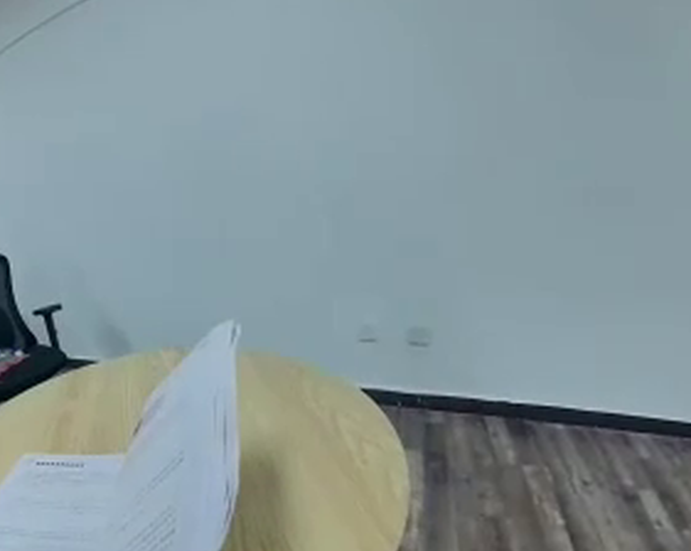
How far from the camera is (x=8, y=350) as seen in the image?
1211 mm

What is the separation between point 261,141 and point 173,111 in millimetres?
445

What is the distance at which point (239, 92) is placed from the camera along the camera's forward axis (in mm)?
1546

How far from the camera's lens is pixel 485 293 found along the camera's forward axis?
5.311 feet

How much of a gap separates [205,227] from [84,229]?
2.457 ft

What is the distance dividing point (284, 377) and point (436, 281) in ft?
3.948

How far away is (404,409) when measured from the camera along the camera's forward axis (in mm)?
1721

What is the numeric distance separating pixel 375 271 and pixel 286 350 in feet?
1.828

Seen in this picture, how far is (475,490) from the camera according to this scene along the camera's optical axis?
4.027 feet

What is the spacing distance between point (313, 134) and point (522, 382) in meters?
1.370

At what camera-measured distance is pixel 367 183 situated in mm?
1580

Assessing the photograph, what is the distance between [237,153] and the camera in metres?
1.601

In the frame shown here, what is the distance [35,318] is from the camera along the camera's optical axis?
6.199 ft

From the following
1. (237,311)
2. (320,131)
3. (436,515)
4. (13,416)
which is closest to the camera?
(13,416)

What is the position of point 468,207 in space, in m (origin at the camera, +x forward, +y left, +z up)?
(1.561, -0.480, 0.269)

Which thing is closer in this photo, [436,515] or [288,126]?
[436,515]

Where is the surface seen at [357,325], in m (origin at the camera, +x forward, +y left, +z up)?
(1.704, -0.058, -0.221)

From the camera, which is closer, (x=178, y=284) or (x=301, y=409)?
(x=301, y=409)

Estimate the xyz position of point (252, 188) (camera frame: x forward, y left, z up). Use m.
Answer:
(1.624, 0.385, 0.389)

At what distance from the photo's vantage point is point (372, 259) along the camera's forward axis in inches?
64.64

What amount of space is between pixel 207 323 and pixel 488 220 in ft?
4.389

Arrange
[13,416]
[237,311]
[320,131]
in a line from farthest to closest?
[237,311] → [320,131] → [13,416]

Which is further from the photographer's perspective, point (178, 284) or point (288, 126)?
point (178, 284)
